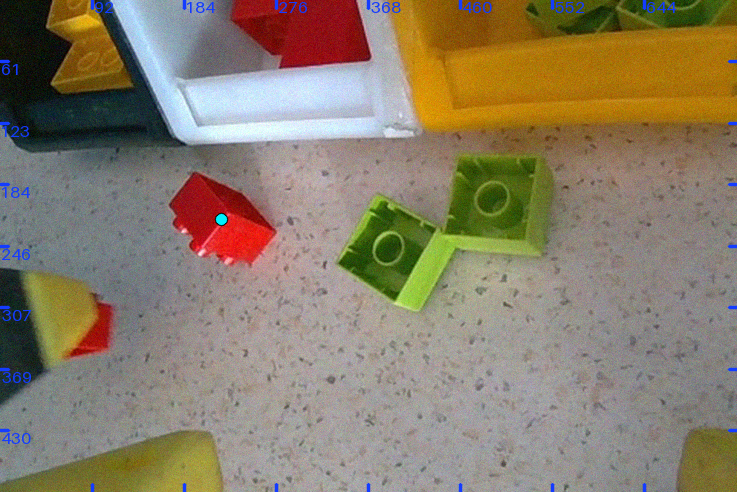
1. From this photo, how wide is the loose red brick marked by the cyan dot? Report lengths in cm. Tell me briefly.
Best guess: 4.4 cm.
